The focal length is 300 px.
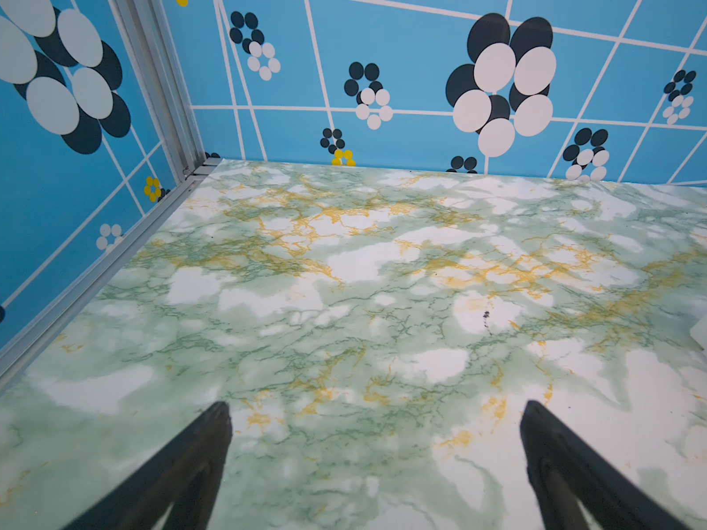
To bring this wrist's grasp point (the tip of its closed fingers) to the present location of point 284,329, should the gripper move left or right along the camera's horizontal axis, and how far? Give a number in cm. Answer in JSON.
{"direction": "left", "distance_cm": 5.7}

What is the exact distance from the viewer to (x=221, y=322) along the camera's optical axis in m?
0.241

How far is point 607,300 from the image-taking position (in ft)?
0.843

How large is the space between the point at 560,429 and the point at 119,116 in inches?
18.55

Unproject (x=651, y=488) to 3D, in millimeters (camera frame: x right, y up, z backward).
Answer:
(165, -116, -161)

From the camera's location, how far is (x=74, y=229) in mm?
316

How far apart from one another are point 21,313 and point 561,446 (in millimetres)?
396

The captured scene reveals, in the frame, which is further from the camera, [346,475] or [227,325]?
[227,325]

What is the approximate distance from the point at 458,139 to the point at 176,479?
0.473m

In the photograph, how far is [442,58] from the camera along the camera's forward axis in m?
0.374

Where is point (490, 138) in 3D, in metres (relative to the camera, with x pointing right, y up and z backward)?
(0.210, 0.182, -0.434)

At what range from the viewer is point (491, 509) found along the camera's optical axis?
0.157m

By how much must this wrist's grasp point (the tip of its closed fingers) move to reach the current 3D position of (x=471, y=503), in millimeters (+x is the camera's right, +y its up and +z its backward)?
(57, -71, -63)

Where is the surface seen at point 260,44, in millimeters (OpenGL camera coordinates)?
(-117, 263, -370)

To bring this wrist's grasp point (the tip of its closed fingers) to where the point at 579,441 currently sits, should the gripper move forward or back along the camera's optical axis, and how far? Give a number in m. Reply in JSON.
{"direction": "back", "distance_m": 0.024}

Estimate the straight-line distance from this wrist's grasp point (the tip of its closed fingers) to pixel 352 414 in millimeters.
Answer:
104

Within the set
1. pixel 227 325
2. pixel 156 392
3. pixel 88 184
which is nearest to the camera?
pixel 156 392

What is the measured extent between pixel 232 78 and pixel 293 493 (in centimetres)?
43.5

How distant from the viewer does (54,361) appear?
218mm

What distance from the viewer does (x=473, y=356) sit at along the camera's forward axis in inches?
8.64

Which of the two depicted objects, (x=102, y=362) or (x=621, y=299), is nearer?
(x=102, y=362)

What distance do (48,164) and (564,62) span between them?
1.969 ft

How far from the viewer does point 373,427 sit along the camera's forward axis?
0.186 meters

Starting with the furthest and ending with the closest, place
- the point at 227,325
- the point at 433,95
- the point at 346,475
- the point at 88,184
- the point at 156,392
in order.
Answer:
the point at 433,95, the point at 88,184, the point at 227,325, the point at 156,392, the point at 346,475

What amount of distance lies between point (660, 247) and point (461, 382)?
30.2 centimetres

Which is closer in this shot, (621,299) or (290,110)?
(621,299)

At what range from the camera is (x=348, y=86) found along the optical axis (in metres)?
0.396
